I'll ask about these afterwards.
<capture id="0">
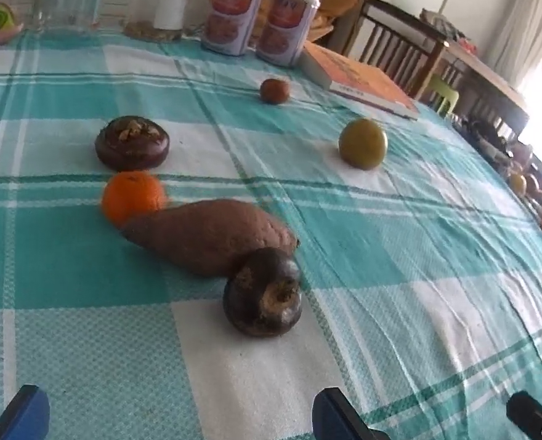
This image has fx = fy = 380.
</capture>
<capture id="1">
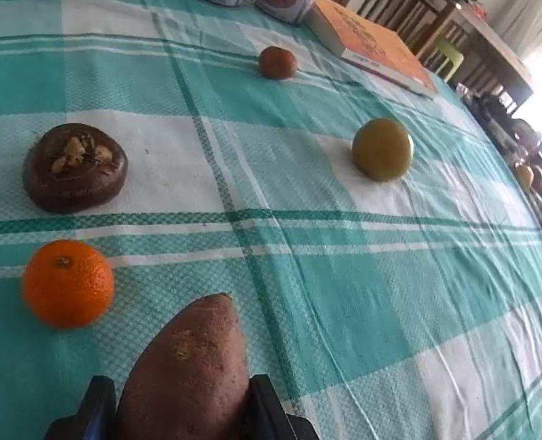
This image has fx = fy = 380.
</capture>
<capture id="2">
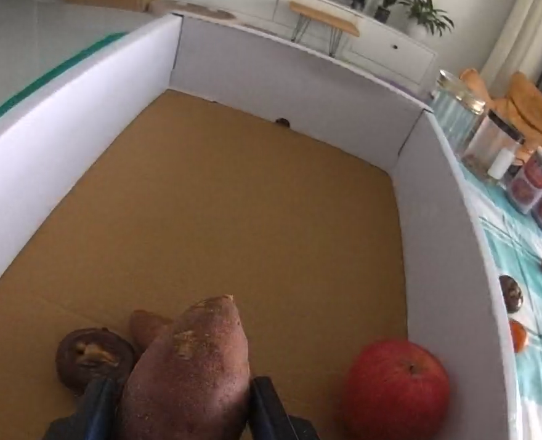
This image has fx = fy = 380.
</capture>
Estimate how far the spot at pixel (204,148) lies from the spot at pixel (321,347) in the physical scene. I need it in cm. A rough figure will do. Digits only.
21
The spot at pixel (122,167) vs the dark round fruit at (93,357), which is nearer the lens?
dark round fruit at (93,357)
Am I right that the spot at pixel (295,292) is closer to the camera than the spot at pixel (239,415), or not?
no
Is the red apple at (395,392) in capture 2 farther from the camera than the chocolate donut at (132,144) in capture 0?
no
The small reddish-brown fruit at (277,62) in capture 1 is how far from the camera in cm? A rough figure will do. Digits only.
30
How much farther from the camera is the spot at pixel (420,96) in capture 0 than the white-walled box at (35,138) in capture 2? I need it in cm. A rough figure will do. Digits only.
179
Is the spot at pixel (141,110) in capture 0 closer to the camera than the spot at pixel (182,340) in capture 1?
no
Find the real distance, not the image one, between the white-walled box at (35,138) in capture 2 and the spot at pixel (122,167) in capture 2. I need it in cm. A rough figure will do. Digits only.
11
